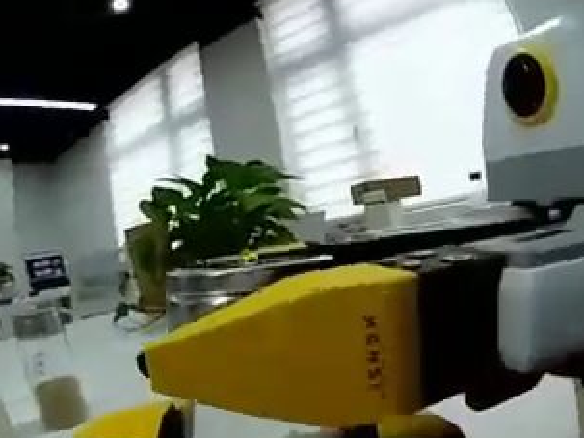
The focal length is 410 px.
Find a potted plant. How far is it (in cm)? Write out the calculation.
Position in the image: (234, 211)
Edge pixels: (132, 258), (282, 183)
Apparent size = √((282 − 132)² + (258 − 183)²) = 168 px
Physical size ≈ 38.5 cm
Distance = focal length × physical size / apparent size = 410 × 38.5 / 168 = 94.0 cm
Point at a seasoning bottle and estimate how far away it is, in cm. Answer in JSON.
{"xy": [41, 336], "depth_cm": 34.3}
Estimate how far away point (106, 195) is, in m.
4.47
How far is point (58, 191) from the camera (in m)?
5.23
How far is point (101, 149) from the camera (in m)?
4.50
